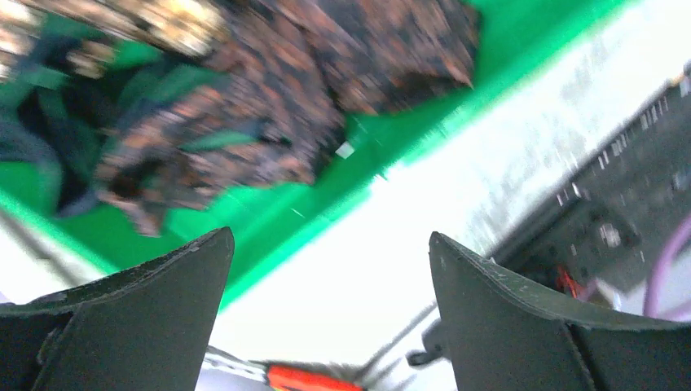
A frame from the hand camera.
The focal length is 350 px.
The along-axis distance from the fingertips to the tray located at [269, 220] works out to 0.083 m.
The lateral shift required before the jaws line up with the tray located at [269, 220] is 0.055 m left.
